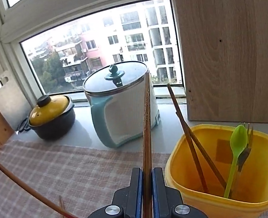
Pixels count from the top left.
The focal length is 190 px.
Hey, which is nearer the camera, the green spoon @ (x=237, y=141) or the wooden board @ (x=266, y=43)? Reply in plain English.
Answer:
Looking at the green spoon @ (x=237, y=141) and the wooden board @ (x=266, y=43), the camera sits closer to the green spoon.
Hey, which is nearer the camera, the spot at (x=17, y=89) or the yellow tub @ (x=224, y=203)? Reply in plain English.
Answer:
Looking at the spot at (x=17, y=89) and the yellow tub @ (x=224, y=203), the camera sits closer to the yellow tub @ (x=224, y=203).
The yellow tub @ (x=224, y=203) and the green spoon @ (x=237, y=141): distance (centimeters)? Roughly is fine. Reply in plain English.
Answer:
A straight line from the yellow tub @ (x=224, y=203) to the green spoon @ (x=237, y=141) would be 10 cm long.
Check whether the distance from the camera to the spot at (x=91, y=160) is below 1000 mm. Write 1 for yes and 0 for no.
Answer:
1
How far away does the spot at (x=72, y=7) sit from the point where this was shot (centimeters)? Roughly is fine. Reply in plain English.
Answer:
Relative to the camera, the spot at (x=72, y=7) sits at a depth of 47 cm.
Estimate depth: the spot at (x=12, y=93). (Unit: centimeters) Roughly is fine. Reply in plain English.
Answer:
The estimated depth of the spot at (x=12, y=93) from the camera is 68 cm.
